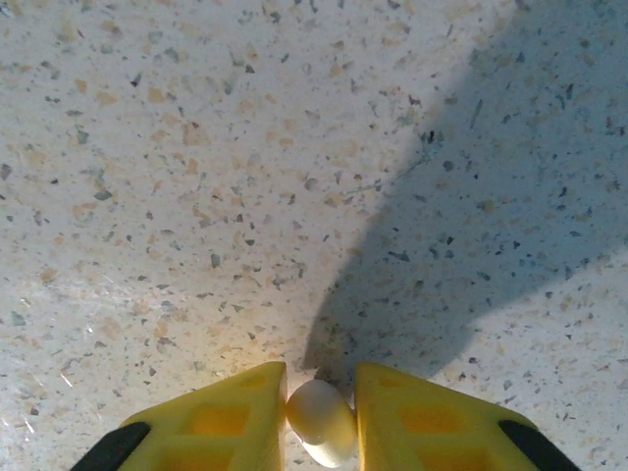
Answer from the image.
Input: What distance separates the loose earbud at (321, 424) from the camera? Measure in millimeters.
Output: 88mm
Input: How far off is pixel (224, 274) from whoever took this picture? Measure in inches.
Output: 3.4in
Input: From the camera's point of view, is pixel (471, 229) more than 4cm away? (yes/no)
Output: yes
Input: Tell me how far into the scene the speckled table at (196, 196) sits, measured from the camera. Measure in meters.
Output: 0.080m
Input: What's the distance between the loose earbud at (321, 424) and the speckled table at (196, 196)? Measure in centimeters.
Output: 5.8cm
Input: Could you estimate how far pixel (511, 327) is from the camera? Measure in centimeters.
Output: 9.9cm
